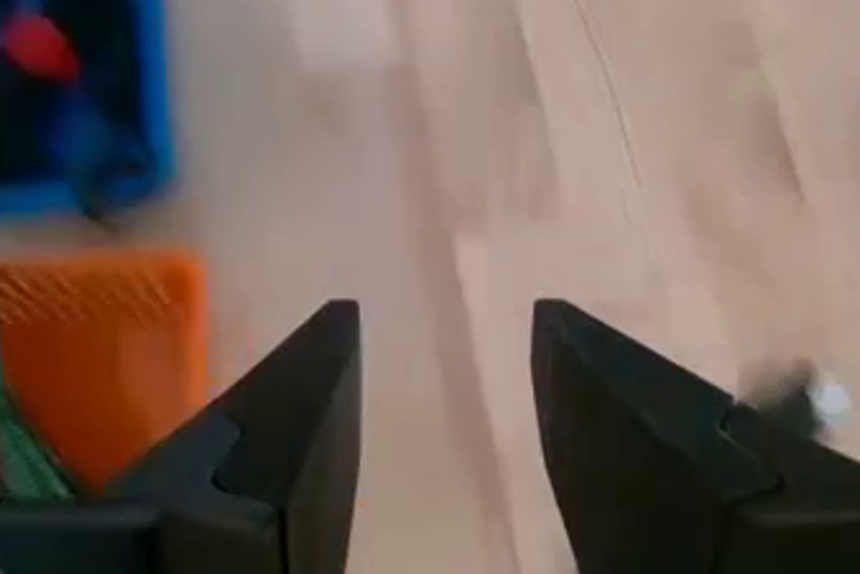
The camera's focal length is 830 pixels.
Suppose the planner flips the frame vertically. Which side, left or right, holds the orange basket @ (95, 309)?
=> left
In normalised coordinates running from -1 at the left edge to +1 at the right edge, is the orange basket @ (95, 309)'s horizontal coordinate negative or positive?
=> negative
